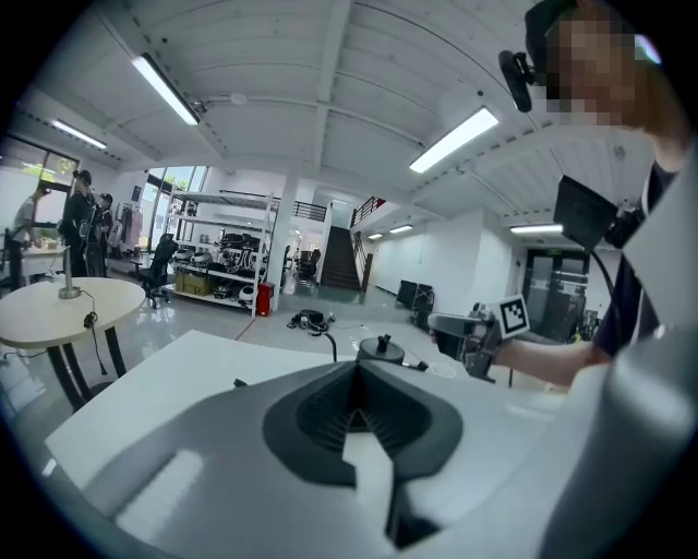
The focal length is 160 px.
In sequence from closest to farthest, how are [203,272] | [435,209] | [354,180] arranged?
[203,272] → [354,180] → [435,209]

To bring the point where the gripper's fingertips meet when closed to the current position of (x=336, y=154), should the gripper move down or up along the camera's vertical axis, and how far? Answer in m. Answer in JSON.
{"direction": "up", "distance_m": 2.102}

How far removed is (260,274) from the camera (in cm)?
265.7

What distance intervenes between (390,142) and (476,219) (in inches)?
90.64

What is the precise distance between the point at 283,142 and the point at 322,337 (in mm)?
3125

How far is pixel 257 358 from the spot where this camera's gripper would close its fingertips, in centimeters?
50.8

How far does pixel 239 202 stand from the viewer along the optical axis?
2.354m

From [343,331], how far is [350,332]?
125 mm

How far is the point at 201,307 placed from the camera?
210.0 cm

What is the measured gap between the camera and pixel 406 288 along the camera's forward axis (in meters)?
4.048

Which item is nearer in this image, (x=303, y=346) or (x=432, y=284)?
(x=303, y=346)

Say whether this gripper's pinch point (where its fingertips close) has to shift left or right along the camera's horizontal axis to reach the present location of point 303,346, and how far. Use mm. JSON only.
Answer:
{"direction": "left", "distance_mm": 617}

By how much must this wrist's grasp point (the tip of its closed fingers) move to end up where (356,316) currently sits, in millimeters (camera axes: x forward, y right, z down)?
(3195, 58, 701)

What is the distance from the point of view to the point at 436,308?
3578 millimetres

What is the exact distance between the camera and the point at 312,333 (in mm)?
2233

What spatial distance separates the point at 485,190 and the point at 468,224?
93.5cm

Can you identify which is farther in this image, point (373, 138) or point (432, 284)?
point (432, 284)

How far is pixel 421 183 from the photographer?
8.791 ft

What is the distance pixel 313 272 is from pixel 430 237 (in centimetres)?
343.5

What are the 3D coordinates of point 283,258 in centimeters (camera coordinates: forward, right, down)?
(278.2, -124.5, -37.6)

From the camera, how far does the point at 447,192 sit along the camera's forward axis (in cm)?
258.4

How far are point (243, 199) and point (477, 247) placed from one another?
13.895 feet

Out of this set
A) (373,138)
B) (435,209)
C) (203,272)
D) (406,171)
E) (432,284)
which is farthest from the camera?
(432,284)

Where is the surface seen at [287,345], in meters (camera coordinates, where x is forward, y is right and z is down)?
(1.845, -0.798, 0.810)

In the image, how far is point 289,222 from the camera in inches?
107.97

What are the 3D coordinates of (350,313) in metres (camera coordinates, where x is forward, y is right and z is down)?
(3.274, -0.045, 0.702)
